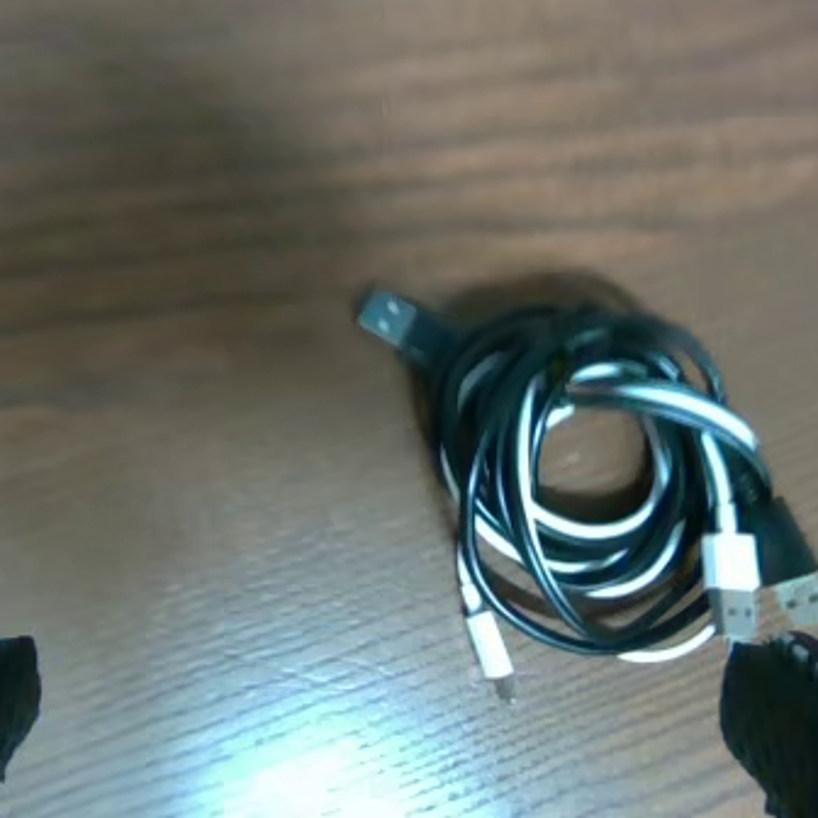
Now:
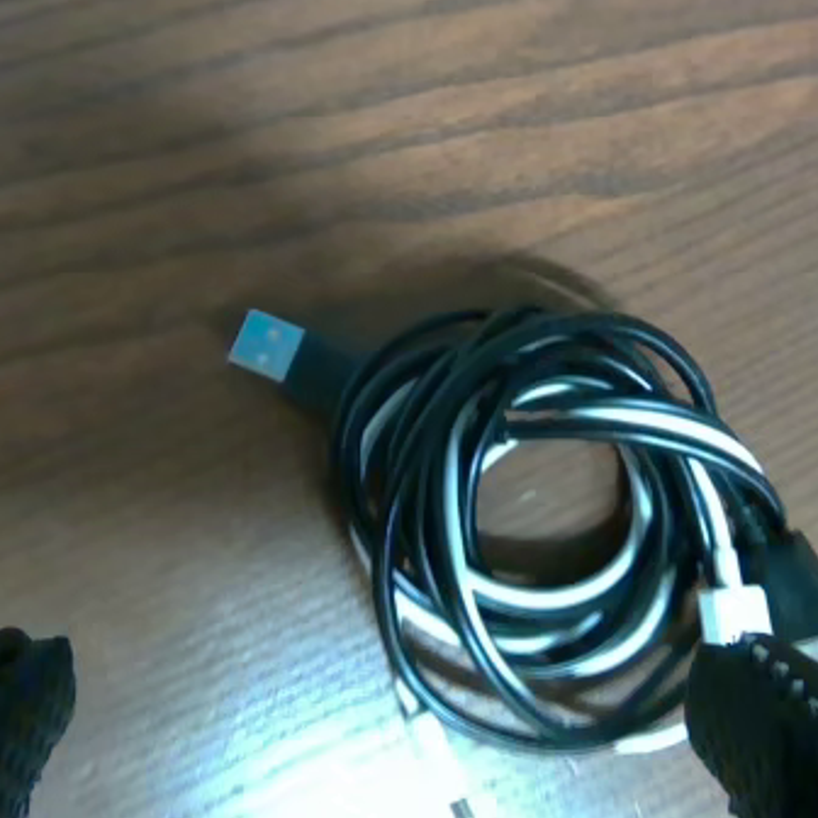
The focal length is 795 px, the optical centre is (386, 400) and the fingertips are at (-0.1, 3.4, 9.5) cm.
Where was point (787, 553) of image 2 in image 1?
[771, 513]
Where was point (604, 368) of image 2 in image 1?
[641, 358]
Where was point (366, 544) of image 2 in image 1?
[455, 476]
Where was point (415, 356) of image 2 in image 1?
[500, 336]
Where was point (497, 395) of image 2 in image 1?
[561, 371]
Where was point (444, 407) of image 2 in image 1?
[520, 377]
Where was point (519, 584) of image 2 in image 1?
[569, 518]
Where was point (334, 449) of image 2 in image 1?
[435, 401]
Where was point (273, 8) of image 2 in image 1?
[408, 62]
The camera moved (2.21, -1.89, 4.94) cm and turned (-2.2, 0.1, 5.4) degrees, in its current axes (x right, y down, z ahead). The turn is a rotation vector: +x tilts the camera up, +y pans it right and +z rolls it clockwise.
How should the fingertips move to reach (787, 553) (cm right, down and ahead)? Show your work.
In image 1: (771, 513)
Lens distortion: small
Corrected for the turn = (771, 513) rotated by (2.2, -0.1, -5.4) degrees = (775, 446)
Parallax in y = 446 - 553 = -107 px
Pixels from centre = 446 - 400 = 46 px
Depth = (focal length · move down - pixels from centre · move ahead) / parallax = (795 · (-1.89) - 46 · 4.94) / (-107) = (-1502.55 - 227.24) / (-107) = -1729.79 / (-107) = 16.2 cm
Right of the camera ≈ 8.3 cm
Down from the camera ≈ 3.2 cm
From the fingertips = (right, down, depth) - fingertips = (8.3, 3.2, 16.2) - (-0.1, 3.4, 9.5) = (8.4, -0.2, 6.7) cm
Would closing now pinch that exact spot? no
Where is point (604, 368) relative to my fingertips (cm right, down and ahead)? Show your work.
In image 1: (641, 358)
Lens distortion: small
Corrected for the turn = (641, 358) rotated by (2.2, -0.1, -5.4) degrees = (634, 304)
Parallax in y = 304 - 368 = -64 px
Pixels from centre = 304 - 400 = -96 px
Depth = (focal length · move down - pixels from centre · move ahead) / parallax = (795 · (-1.89) - (-96) · 4.94) / (-64) = (-1502.55 - (-474.24)) / (-64) = -1028.31 / (-64) = 16.1 cm
Right of the camera = (x - centre x) · depth / focal length = (604 - 386) · 16.1 / 795 = 4.4 cm
Down from the camera = (y - centre y) · depth / focal length = (368 - 400) · 16.1 / 795 = -0.6 cm
From the fingertips = (right, down, depth) - fingertips = (4.4, -0.6, 16.1) - (-0.1, 3.4, 9.5) = (4.5, -4.0, 6.6) cm
Would closing now pinch that exact spot? no
